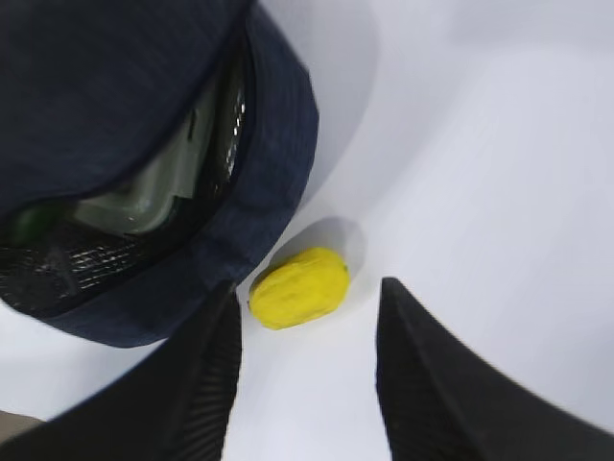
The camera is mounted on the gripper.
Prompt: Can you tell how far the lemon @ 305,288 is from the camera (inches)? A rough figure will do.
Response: I'd estimate 12 inches.

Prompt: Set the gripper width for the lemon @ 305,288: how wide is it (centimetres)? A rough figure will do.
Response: My estimate is 4 centimetres.

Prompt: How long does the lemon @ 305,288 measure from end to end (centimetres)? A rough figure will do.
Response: Around 7 centimetres long.

